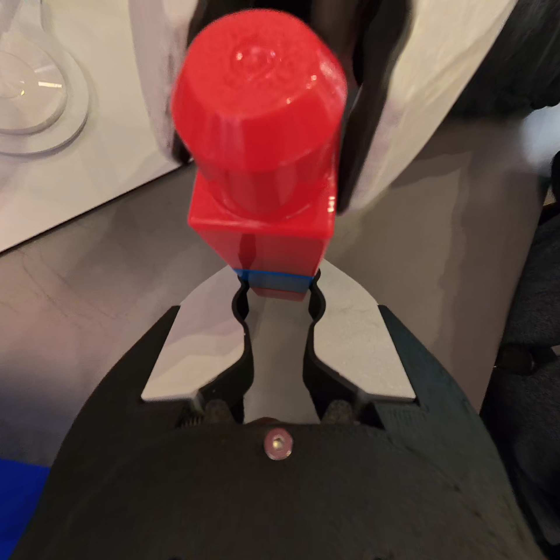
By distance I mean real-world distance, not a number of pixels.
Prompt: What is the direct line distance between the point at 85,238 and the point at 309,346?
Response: Roughly 179 millimetres in a straight line.

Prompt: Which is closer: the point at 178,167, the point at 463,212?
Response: Pretty sure it's the point at 178,167.

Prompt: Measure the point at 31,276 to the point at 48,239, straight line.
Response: Looks like 27 millimetres.

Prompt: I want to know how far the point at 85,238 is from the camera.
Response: Looks like 165 millimetres.

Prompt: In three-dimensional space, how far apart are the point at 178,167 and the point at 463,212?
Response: Looks like 292 millimetres.

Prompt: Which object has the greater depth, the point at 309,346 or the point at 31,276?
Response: The point at 31,276 is further.

